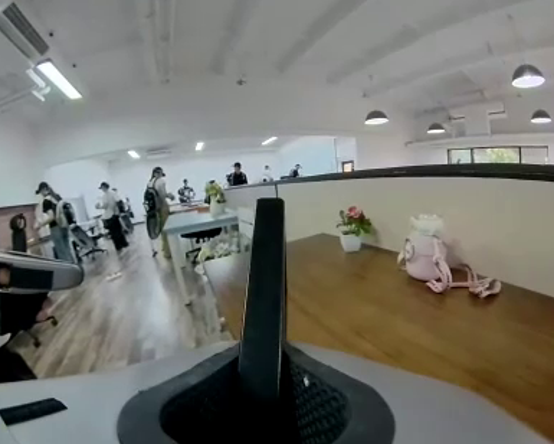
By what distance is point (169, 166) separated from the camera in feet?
16.35

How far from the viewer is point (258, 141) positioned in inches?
217.78

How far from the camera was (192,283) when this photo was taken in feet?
8.00

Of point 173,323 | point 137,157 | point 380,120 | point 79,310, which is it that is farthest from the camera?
point 137,157

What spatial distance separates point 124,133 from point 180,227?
10.456 ft

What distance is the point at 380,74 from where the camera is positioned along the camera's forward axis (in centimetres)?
403.9

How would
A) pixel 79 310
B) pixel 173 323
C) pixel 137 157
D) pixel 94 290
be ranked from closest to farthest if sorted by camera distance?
pixel 173 323, pixel 79 310, pixel 94 290, pixel 137 157

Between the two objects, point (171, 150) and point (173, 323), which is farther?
point (171, 150)

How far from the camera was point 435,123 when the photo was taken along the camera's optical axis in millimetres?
4839

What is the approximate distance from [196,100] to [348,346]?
15.490ft

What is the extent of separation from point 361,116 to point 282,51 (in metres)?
2.56

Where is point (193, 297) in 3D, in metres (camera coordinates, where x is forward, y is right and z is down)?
(2.083, -0.863, 0.785)

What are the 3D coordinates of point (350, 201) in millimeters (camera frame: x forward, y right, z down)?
(880, 303, -87)

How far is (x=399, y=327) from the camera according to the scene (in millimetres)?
345

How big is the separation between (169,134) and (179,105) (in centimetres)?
60.8

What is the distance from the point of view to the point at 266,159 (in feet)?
18.41

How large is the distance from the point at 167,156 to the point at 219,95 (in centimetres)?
204.1

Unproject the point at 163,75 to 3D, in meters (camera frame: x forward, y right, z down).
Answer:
(3.275, -2.030, -2.704)

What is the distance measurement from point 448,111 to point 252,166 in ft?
17.12

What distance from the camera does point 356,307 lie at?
429mm

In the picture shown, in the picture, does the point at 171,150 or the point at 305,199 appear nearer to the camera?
the point at 305,199

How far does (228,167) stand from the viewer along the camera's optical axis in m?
5.47
